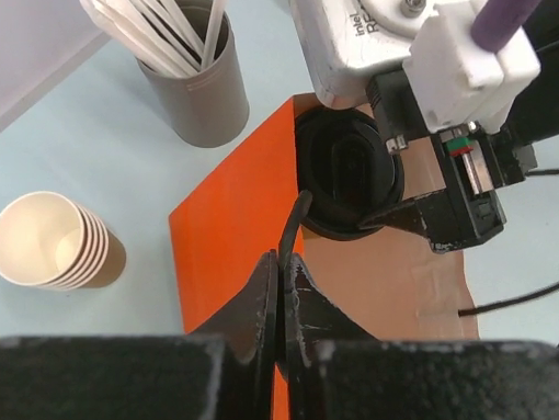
How far away from the viewer does the point at (x=307, y=109) sit?
A: 5.7 centimetres
B: 59.9 centimetres
C: 12.5 centimetres
D: 27.4 centimetres
Answer: D
How far away from the viewer does the point at (x=3, y=1) sit?
A: 50.7 centimetres
B: 26.0 centimetres
Answer: A
How far away from the viewer does the point at (x=66, y=156) sit?
A: 99.7 centimetres
B: 56.8 centimetres
Answer: B
